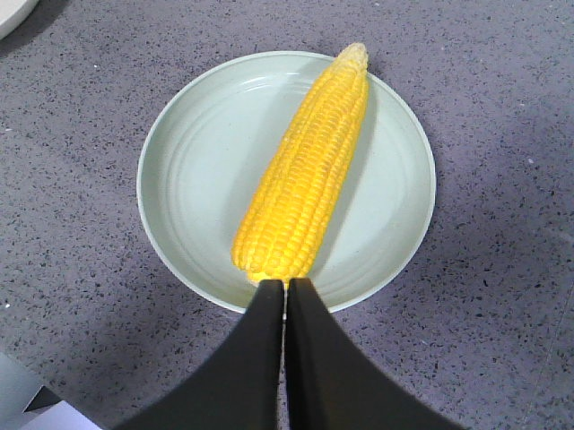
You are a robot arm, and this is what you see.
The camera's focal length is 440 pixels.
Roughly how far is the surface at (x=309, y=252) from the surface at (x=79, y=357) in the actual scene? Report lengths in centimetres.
Approximately 15.7 cm
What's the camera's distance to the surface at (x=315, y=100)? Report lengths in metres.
Approximately 0.287 m
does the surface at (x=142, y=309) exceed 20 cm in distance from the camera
Yes
